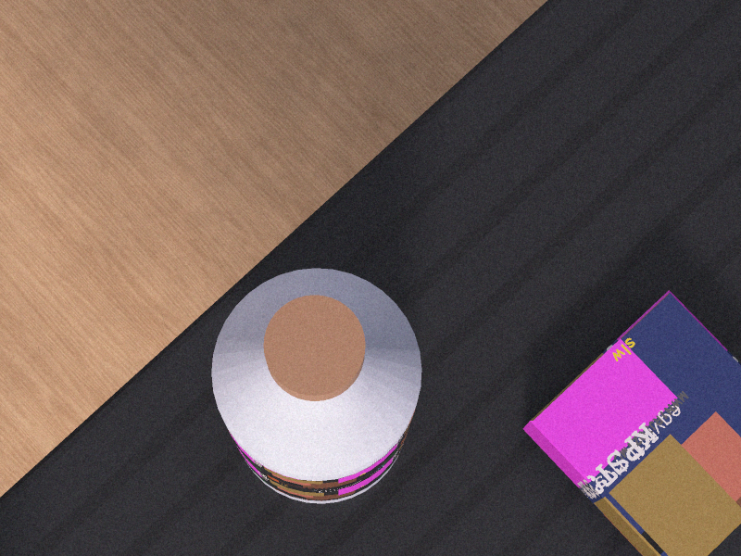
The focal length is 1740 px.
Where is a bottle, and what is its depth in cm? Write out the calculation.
Pixel: (317, 383)
Edge pixels: (228, 429), (414, 336)
Span in pixels = √((414 - 228)² + (429 - 336)²) = 208 px
Actual span ≈ 6.7 cm
Distance from the camera = focal length × actual span / span in pixels = 1740 × 6.7 / 208 = 56.0 cm
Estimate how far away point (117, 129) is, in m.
1.662
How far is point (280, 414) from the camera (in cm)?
53.8
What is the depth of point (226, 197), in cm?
165.0
